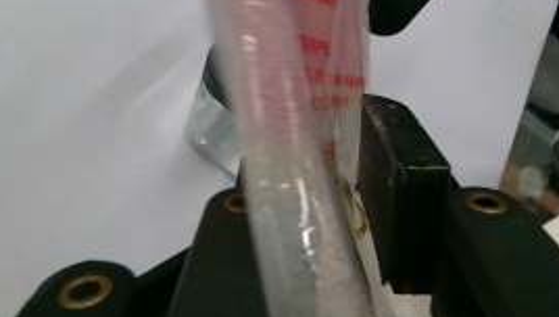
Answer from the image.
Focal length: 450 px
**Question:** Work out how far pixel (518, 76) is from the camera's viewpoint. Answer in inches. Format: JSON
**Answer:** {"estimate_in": 16.8}

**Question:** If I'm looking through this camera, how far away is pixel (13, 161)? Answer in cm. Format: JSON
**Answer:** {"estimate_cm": 25.5}

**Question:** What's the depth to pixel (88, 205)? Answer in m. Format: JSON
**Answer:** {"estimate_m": 0.260}

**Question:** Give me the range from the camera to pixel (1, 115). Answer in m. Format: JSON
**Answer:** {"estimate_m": 0.262}

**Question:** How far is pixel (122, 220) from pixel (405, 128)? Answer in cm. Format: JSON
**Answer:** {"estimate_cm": 21.2}

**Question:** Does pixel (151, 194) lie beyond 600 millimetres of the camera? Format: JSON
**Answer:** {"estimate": false}

